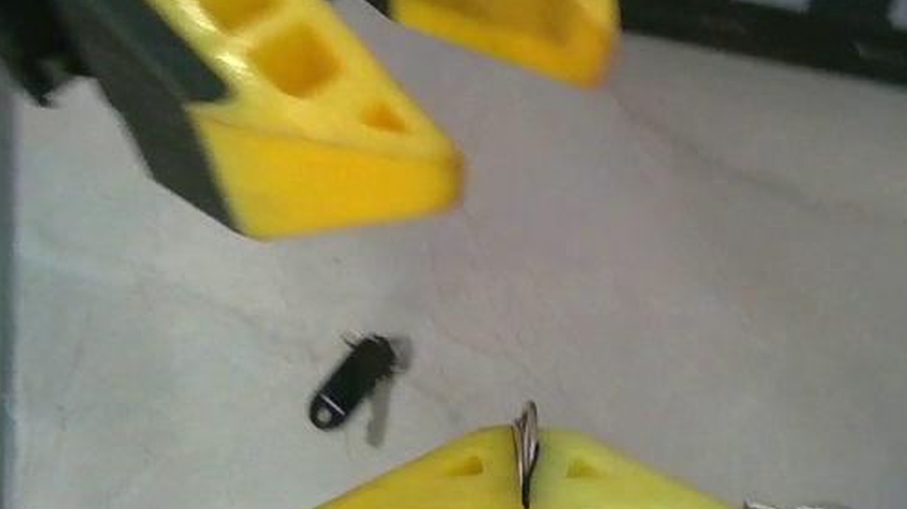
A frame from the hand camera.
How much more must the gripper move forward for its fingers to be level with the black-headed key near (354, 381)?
Close to 18.9 cm.
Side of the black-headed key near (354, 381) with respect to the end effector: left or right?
The answer is left.
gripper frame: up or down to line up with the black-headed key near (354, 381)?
It's down in the gripper's frame.
